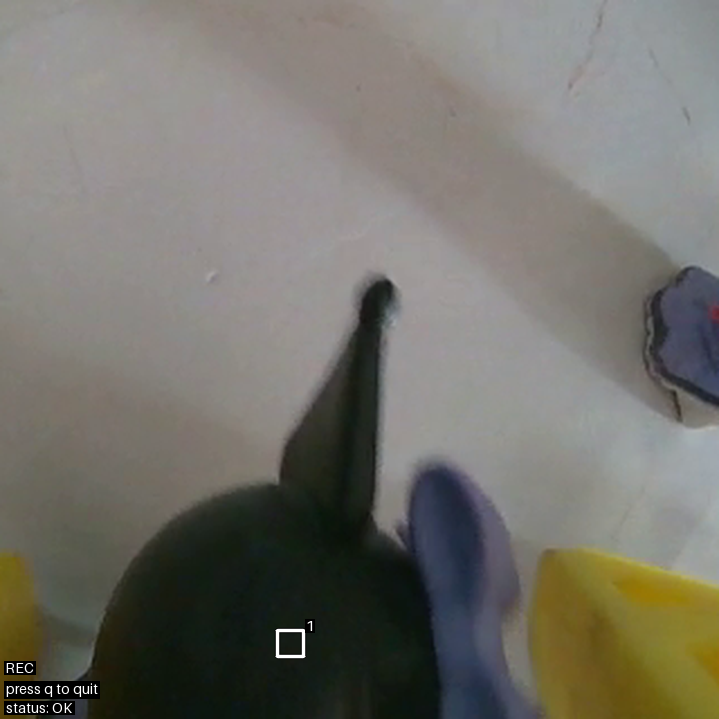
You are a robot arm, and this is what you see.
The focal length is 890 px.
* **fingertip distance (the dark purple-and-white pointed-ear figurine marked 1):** 0.026 meters
